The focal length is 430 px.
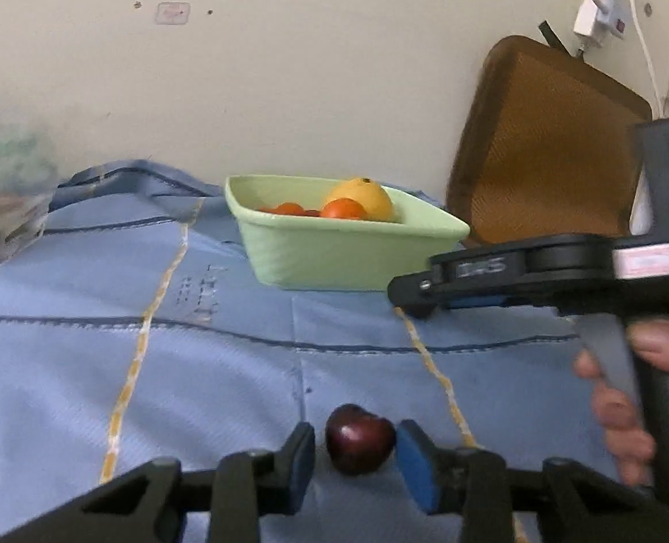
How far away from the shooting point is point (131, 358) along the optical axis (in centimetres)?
19.2

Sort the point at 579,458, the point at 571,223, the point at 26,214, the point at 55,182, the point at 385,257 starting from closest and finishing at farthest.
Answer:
1. the point at 579,458
2. the point at 385,257
3. the point at 26,214
4. the point at 55,182
5. the point at 571,223

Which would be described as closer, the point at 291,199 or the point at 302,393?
the point at 302,393

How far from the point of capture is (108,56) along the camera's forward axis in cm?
35.3

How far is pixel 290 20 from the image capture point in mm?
388

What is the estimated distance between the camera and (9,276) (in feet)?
0.803

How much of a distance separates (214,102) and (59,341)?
0.302 m

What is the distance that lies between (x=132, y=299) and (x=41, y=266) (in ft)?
0.339

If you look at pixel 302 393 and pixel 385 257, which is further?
pixel 385 257

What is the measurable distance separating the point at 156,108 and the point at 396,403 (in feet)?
1.231

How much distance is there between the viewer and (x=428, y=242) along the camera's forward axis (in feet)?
0.926

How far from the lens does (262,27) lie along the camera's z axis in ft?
1.262

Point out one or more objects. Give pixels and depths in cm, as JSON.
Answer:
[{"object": "power strip", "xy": [602, 8], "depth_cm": 37.3}, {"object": "bowl", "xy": [349, 260], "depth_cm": 27.6}, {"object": "brown cushion", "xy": [545, 146], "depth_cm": 49.4}, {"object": "dark red plum", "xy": [358, 446], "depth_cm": 14.0}]

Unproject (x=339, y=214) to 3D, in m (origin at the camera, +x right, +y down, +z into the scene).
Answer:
(0.004, -0.044, 0.329)

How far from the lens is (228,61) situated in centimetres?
39.3

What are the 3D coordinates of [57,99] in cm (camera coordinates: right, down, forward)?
(-28.8, -19.0, 35.3)

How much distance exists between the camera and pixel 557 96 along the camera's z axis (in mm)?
462

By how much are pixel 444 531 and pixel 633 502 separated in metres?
0.088
